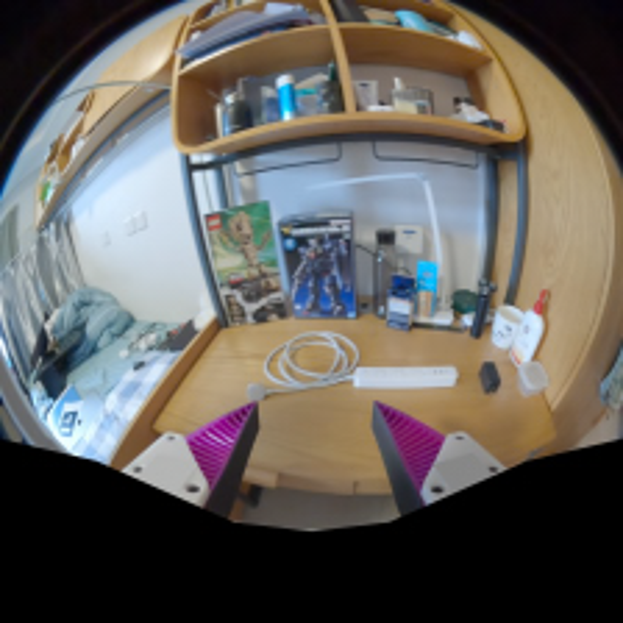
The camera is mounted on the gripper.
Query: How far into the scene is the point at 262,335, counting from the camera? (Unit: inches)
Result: 27.6 in
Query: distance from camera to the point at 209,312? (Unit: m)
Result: 0.910 m
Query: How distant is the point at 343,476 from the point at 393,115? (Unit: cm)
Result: 65.6 cm
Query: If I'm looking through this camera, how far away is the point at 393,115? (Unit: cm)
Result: 33.2 cm
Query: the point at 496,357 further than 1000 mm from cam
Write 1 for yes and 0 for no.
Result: 0
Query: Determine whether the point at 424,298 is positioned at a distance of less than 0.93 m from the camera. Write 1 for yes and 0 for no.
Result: 1
